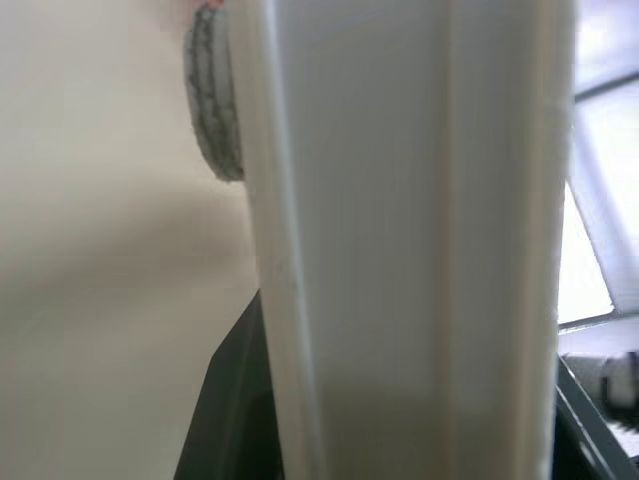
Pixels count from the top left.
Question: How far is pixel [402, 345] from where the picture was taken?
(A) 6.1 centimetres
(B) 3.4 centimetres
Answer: A

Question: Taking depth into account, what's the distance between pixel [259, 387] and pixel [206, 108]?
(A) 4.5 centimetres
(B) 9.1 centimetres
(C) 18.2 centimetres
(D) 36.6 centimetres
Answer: A

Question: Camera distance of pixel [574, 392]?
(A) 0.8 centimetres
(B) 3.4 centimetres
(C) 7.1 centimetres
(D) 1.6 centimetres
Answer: C

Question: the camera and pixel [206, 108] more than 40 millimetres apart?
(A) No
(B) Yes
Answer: B

